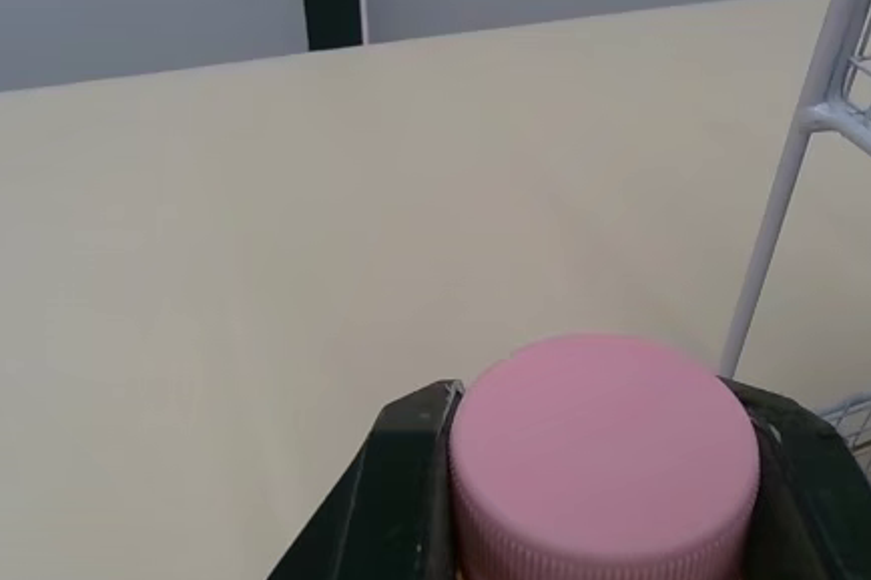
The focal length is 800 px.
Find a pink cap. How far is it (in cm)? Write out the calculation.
Position in the image: (605, 456)
Endpoints: (456, 500), (753, 500)
Size in pixels = 753 - 456 = 297 px
Physical size: about 2.7 cm
Depth = focal length * physical size / size in pixels = 800 * 2.7 / 297 = 7.3 cm
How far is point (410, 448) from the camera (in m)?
0.076
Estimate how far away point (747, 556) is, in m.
0.078
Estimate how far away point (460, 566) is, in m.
0.080
